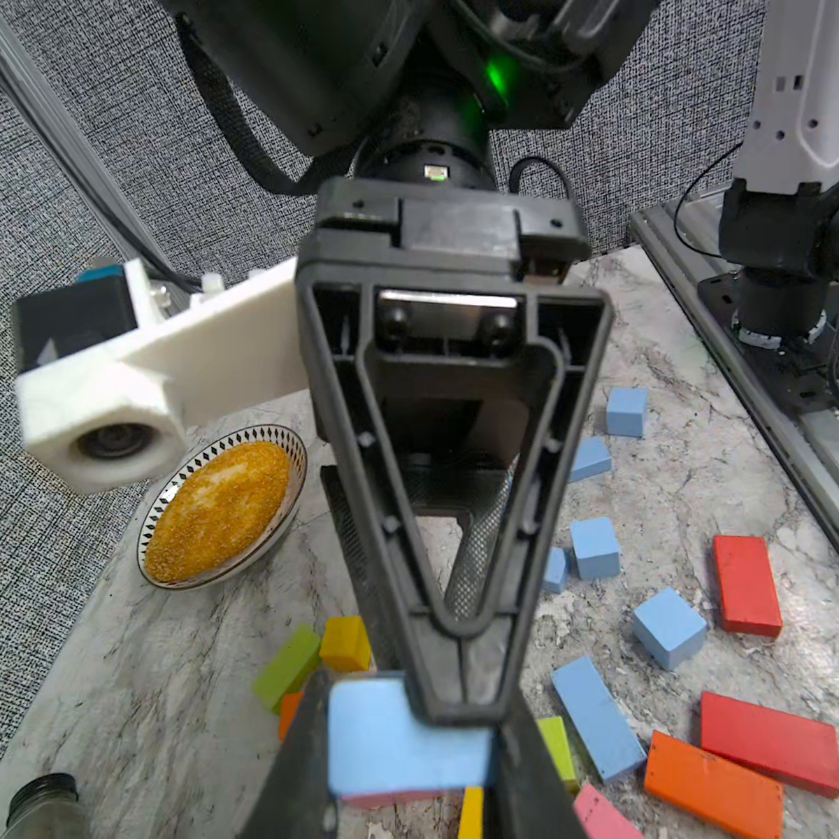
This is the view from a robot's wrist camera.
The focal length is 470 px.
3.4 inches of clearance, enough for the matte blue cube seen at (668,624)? yes
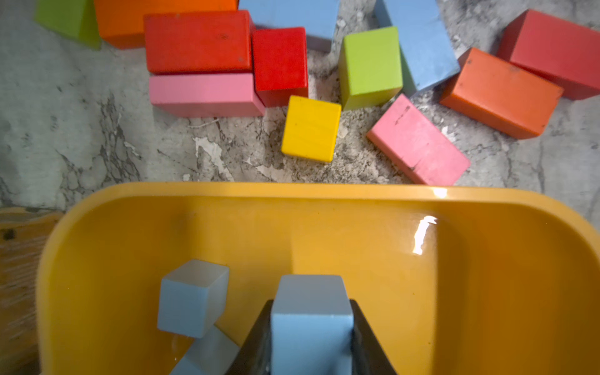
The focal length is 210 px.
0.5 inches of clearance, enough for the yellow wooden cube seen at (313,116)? no
